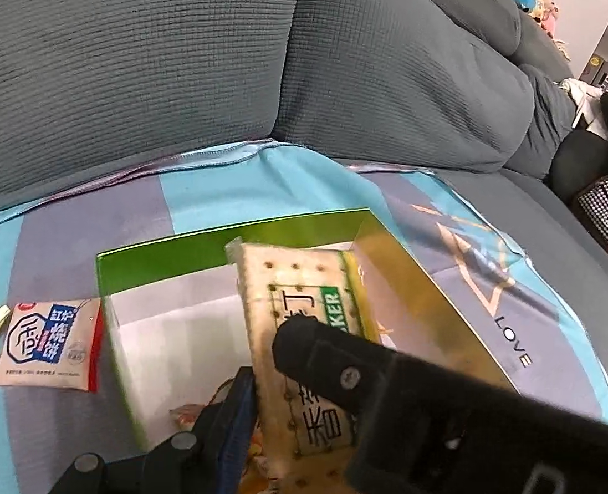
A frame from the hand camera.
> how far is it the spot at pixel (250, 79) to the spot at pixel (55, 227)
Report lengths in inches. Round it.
11 inches
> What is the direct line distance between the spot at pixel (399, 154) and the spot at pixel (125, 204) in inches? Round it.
16 inches
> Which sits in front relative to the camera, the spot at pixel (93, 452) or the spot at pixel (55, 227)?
The spot at pixel (93, 452)
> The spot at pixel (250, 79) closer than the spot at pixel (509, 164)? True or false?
True
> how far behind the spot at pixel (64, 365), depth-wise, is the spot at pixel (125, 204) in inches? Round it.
6 inches
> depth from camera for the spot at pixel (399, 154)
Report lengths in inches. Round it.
21 inches
